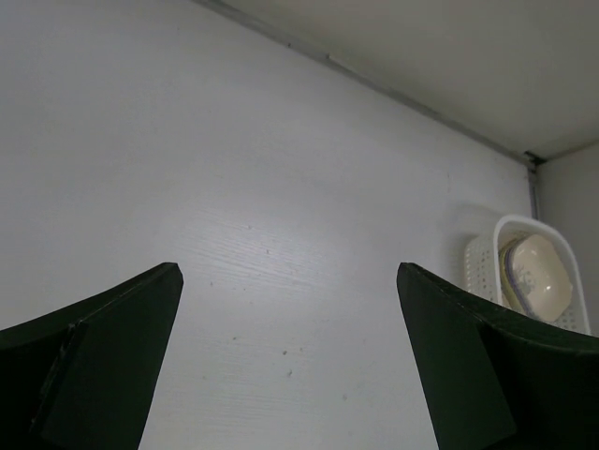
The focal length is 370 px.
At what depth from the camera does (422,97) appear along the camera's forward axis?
2.422 feet

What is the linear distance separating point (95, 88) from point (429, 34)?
51.5 centimetres

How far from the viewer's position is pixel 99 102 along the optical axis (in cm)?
46.3

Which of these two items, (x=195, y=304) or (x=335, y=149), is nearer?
(x=195, y=304)

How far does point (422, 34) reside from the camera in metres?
0.604

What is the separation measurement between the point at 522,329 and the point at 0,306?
0.454 metres

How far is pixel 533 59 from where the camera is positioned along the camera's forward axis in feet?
2.043

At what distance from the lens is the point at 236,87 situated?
1.861ft

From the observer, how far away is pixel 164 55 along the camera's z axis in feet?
1.721

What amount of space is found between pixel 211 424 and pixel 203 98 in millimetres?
434

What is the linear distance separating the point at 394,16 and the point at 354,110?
16.1cm

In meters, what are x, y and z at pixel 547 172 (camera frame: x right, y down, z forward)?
(0.608, -0.142, 0.896)

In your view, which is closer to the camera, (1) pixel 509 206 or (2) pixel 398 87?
(2) pixel 398 87

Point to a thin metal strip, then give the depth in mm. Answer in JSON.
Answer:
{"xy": [374, 80], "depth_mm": 708}

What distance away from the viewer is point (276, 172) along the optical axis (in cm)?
55.8

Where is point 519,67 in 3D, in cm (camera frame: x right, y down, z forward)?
(38.6, -28.8, 64.3)

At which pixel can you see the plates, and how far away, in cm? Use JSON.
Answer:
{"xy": [539, 277], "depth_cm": 69.5}

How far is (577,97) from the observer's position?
689mm

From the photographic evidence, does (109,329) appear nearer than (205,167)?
Yes
